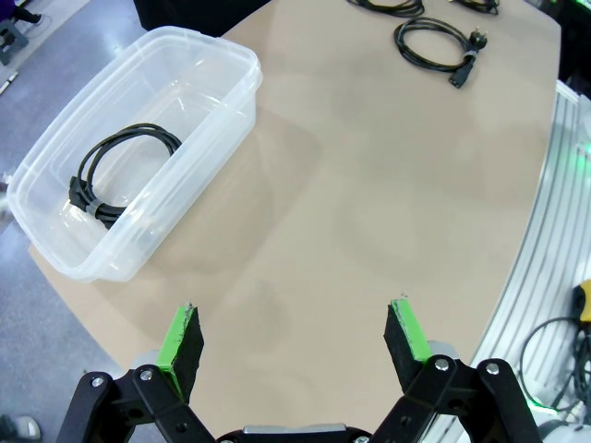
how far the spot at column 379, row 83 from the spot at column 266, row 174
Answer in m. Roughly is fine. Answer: 0.24m
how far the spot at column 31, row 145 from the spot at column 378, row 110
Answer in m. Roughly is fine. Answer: 2.19m
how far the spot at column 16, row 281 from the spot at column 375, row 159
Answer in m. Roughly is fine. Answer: 1.89m
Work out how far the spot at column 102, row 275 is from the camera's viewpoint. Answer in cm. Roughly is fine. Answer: 31cm
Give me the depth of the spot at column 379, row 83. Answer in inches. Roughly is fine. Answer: 19in
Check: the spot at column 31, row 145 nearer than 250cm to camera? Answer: yes
